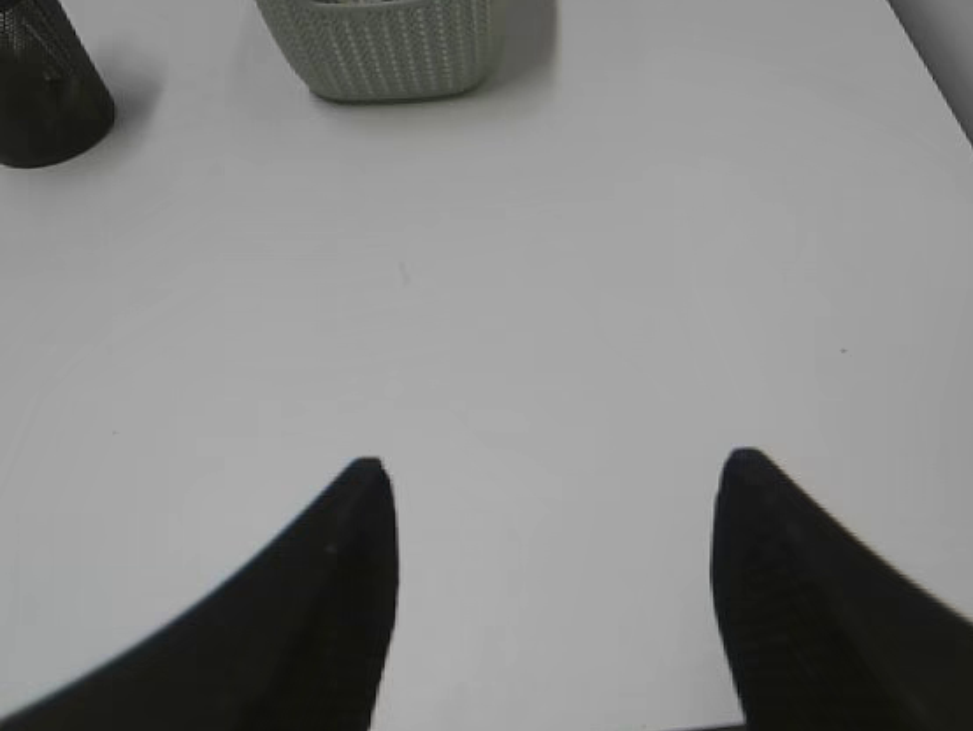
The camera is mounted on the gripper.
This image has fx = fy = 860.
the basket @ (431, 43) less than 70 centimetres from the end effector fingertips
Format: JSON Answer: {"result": true}
